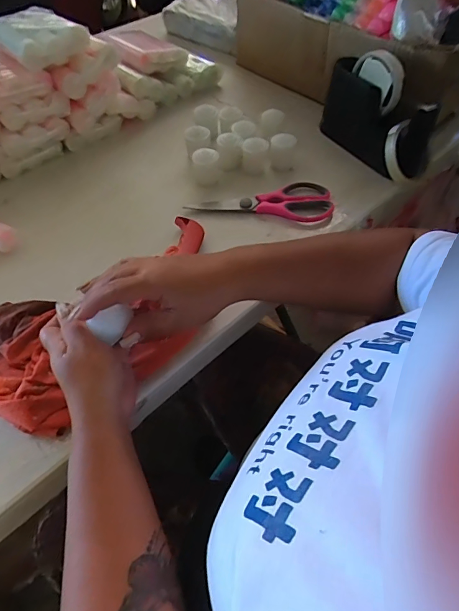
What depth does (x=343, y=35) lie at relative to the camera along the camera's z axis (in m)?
0.640

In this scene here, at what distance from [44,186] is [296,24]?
0.500m

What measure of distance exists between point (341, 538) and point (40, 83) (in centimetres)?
64.8

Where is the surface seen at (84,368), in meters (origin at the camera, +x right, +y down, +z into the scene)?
(-0.115, 0.050, 0.319)

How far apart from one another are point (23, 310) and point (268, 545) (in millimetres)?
359

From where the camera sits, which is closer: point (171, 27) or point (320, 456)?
point (320, 456)

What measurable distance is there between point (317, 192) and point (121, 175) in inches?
11.26

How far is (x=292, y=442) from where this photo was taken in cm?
27.7

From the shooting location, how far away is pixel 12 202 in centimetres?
56.7

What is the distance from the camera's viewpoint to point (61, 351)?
0.336 metres

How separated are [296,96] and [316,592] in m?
0.774

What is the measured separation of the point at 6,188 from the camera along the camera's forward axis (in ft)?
1.943

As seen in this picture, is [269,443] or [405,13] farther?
[405,13]

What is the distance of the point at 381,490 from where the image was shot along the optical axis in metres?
0.221

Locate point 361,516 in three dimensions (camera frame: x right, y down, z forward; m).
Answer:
(0.070, 0.112, 0.212)

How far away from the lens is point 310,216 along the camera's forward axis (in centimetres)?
54.7

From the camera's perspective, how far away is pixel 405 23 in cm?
54.9

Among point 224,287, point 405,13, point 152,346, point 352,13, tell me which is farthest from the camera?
point 352,13

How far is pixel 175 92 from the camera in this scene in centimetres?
72.1

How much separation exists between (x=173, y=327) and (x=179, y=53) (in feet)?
1.917

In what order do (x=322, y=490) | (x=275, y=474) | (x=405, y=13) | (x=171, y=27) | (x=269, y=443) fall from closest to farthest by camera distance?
(x=322, y=490), (x=275, y=474), (x=269, y=443), (x=405, y=13), (x=171, y=27)

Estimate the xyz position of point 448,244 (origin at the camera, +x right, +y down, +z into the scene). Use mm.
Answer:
(201, -56, 369)

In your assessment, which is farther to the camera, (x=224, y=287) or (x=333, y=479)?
(x=224, y=287)
